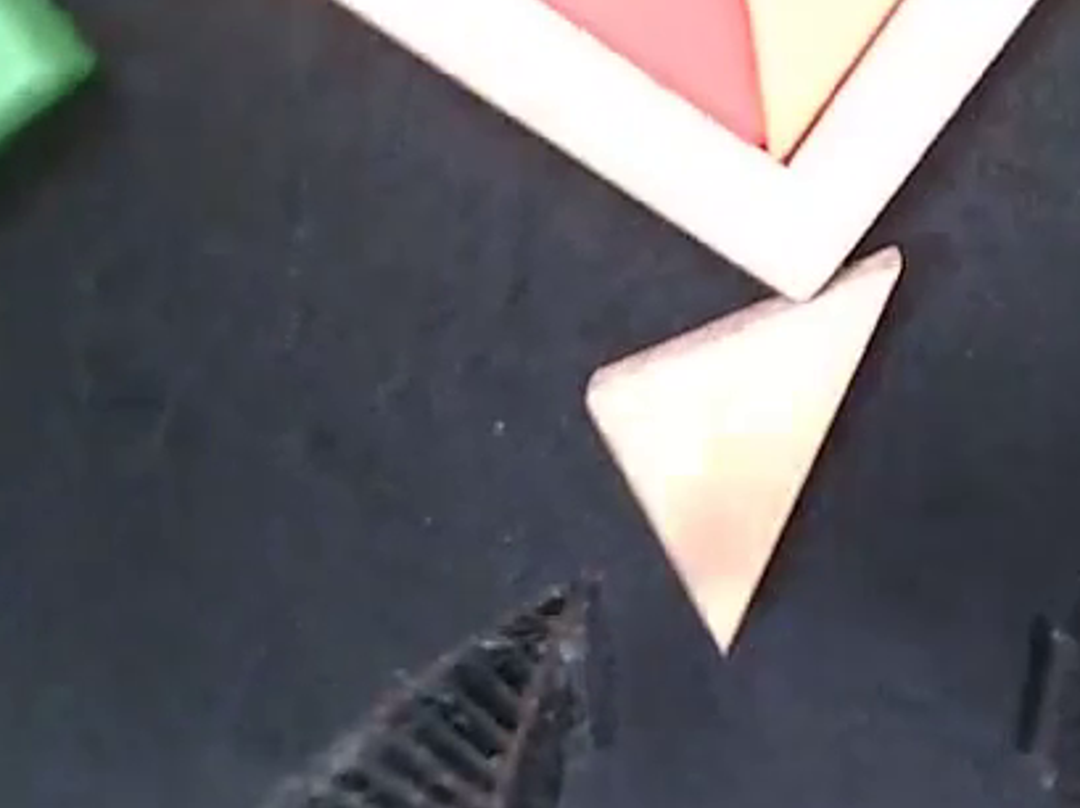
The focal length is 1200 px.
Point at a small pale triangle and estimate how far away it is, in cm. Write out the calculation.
Location: (738, 437)
Endpoints: (619, 362), (816, 452)
Size in pixels = sqrt((816 - 619)^2 + (452 - 362)^2) = 217 px
True size ≈ 2.3 cm
Depth = focal length * true size / size in pixels = 1200 * 2.3 / 217 = 12.7 cm
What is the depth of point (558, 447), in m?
0.134
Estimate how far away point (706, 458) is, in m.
0.132
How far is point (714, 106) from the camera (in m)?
0.113
